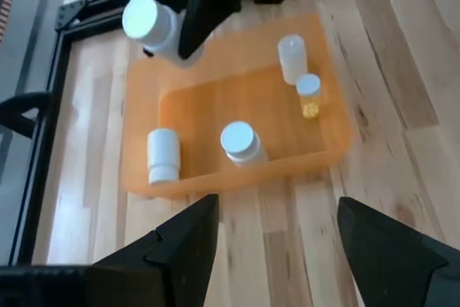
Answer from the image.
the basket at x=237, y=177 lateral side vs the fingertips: Left.
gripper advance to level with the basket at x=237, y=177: 20 centimetres.
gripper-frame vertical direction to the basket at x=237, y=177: Down.
